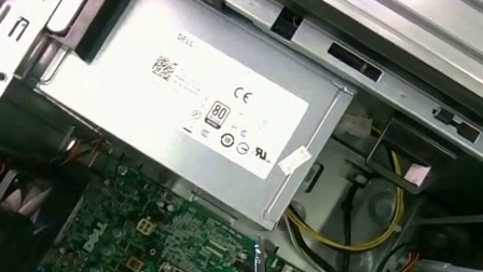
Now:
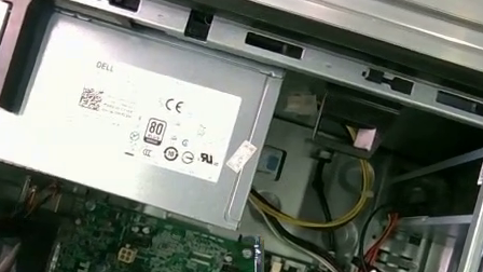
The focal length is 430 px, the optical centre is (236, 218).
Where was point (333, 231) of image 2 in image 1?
[349, 255]
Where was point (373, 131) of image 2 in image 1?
[427, 169]
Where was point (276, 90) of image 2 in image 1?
[344, 105]
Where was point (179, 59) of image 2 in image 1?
[258, 52]
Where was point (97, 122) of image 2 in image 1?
[164, 91]
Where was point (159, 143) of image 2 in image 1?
[218, 126]
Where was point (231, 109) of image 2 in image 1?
[296, 112]
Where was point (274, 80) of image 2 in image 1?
[345, 95]
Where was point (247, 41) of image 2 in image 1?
[330, 51]
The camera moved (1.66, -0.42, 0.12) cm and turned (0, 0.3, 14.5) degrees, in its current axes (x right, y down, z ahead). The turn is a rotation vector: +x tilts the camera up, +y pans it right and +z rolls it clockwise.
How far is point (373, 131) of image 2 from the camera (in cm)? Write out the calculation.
In image 1: (427, 169)
Lens distortion: small
Corrected for the turn = (427, 169) rotated by (0, -0.3, -14.5) degrees = (406, 123)
Disparity in x = 406 − 373 = 33 px
Pixels from centre = 406 − 236 = 170 px
Depth = (focal length × move right − pixels from centre × move ahead) ÷ disparity = (430 × 1.66 − 170 × 0.12) ÷ 33 = (713.8 − 20.4) ÷ 33 = 693.4 ÷ 33 = 21.0 cm
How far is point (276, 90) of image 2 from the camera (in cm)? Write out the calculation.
In image 1: (344, 105)
Lens distortion: small
Corrected for the turn = (344, 105) rotated by (0, -0.3, -14.5) degrees = (310, 82)
Disparity in x = 310 − 276 = 34 px
Pixels from centre = 310 − 236 = 74 px
Depth = (focal length × move right − pixels from centre × move ahead) ÷ disparity = (430 × 1.66 − 74 × 0.12) ÷ 34 = (713.8 − 8.88) ÷ 34 = 704.92 ÷ 34 = 20.7 cm
